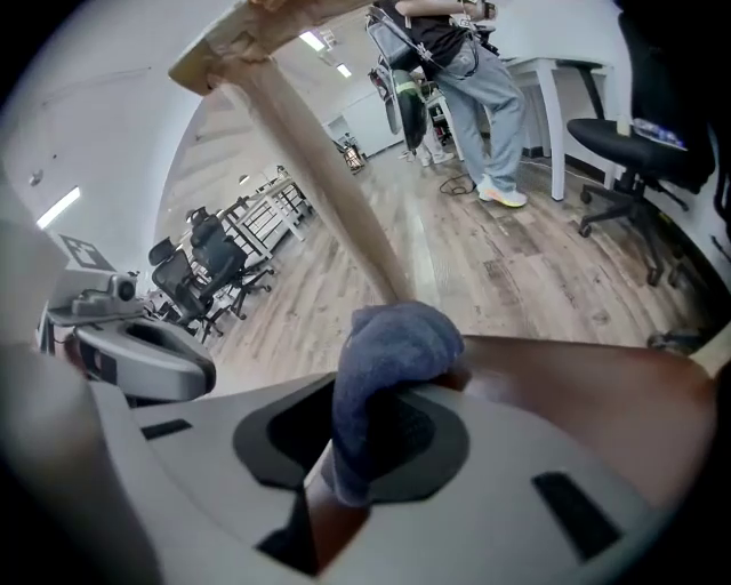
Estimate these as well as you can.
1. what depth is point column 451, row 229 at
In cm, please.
I'd say 86.2 centimeters.
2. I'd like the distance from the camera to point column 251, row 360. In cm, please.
About 104.5 centimeters from the camera.
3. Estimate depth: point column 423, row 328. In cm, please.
9.1 centimeters or so.
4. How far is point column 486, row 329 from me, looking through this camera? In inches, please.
That's 18.7 inches.
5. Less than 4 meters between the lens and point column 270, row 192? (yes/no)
Yes
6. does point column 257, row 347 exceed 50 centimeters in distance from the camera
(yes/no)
Yes
